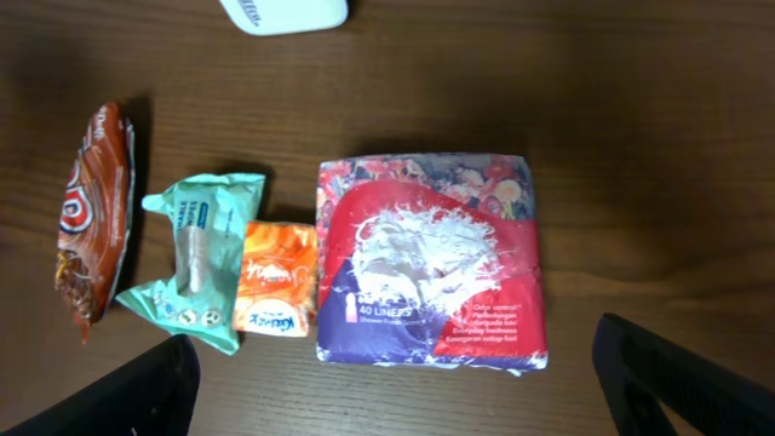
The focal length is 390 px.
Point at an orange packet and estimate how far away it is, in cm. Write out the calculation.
Location: (275, 290)
Endpoints: (271, 335), (280, 224)
Span in pixels = √((280 - 271)² + (335 - 224)²) = 111 px
Actual span ≈ 7.1 cm
Depth = focal length · actual span / span in pixels = 390 · 7.1 / 111 = 24.9 cm
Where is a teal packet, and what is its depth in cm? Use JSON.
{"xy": [208, 204], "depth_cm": 26.2}
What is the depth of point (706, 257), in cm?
25.6
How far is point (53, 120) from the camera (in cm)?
32.6
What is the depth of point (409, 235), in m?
0.220
